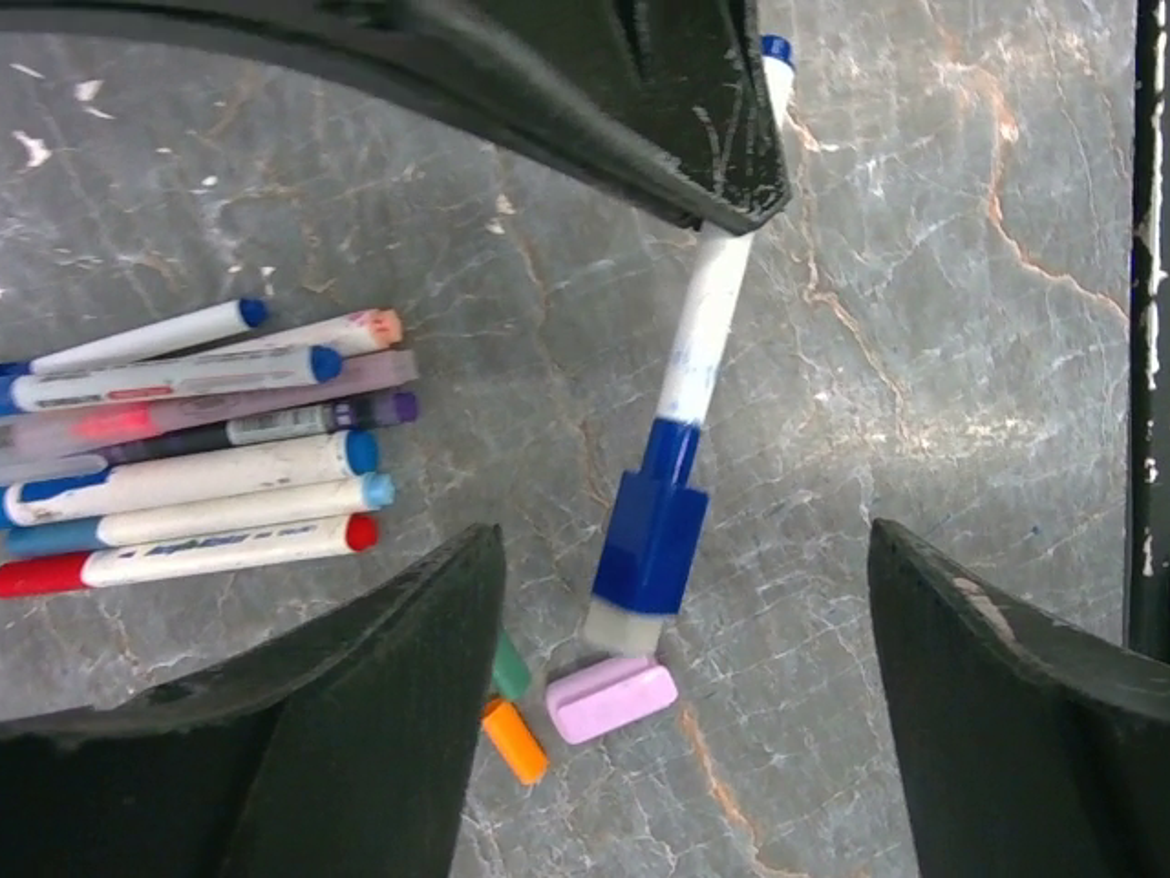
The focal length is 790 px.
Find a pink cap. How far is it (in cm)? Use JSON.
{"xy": [620, 690], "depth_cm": 26.5}
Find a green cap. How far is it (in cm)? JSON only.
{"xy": [512, 675], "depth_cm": 27.4}
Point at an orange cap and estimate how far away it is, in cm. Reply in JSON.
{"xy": [507, 730], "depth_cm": 27.6}
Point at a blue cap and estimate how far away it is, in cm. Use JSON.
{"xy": [324, 357], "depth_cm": 23.7}
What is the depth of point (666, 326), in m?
0.262
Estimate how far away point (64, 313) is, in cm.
24.9
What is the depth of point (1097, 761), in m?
0.065
